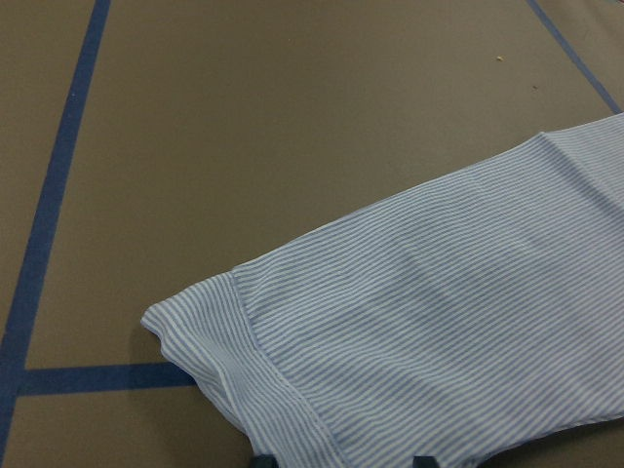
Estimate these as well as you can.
how far between the spot at column 211, row 420 and the spot at column 116, row 262
I need it in cm.
8.2 centimeters.
How far off is the spot at column 54, row 84 from whoever took this picture? I need it in cm.
25.9 centimeters.
Please report the distance between the lens and the spot at column 585, row 292. I need it in cm.
24.5 centimeters.
Along the viewing direction, how far away is the spot at column 487, row 452? I need it in cm.
17.9 centimeters.
In this picture, how far from the camera is the spot at column 211, row 420? I need it in cm.
17.1 centimeters.
